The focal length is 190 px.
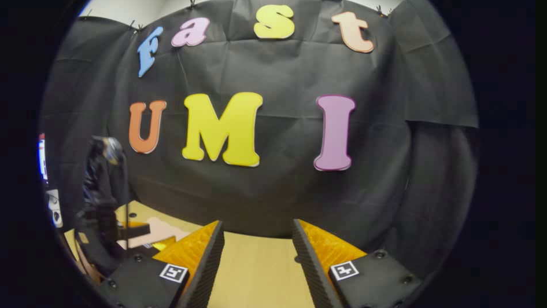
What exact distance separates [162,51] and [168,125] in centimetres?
54.9

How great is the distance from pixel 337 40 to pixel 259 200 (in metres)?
0.90

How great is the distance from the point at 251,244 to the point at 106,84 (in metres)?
1.54

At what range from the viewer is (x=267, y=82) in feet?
2.44

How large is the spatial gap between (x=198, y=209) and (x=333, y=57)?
104.0cm

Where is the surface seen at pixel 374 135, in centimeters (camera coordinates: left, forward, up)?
(-43.2, 72.6, 9.4)

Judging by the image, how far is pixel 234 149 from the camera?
78.5 centimetres

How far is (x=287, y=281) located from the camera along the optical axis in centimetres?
51.2

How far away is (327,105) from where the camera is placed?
2.345 ft

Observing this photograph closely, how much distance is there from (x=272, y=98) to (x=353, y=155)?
424mm

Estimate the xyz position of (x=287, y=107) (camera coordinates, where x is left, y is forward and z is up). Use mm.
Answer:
(-60, 738, 211)

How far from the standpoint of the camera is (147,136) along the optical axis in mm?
883

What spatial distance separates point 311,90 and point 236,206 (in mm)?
658

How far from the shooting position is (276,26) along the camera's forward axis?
71.5cm

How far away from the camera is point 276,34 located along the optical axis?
28.38 inches

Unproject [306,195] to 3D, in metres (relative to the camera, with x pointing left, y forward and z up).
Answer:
(-0.143, 0.773, -0.196)

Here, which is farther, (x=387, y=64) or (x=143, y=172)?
(x=143, y=172)

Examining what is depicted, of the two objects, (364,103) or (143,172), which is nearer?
(364,103)

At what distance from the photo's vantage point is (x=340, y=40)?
692mm

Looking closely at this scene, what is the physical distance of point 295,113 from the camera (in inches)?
28.97
